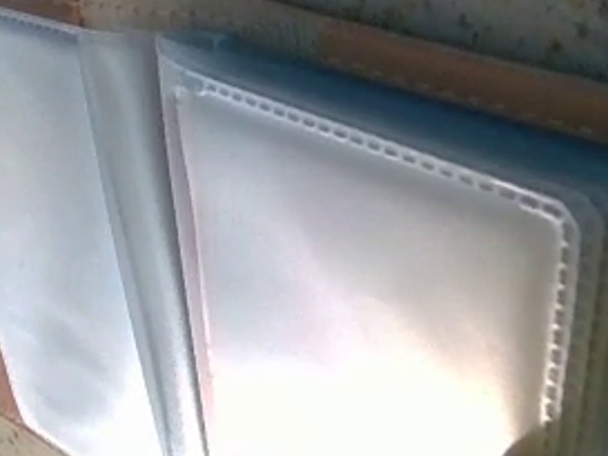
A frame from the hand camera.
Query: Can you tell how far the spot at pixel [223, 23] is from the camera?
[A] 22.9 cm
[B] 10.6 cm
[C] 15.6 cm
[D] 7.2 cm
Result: B
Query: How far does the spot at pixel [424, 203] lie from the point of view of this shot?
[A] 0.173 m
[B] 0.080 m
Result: B
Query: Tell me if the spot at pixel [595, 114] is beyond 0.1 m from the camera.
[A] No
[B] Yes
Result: A
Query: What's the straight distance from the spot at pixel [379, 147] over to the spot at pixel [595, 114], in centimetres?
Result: 2.0 cm
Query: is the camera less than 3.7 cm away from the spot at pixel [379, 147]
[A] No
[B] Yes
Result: A
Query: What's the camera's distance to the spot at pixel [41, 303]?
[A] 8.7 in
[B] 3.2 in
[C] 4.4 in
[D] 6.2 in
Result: D
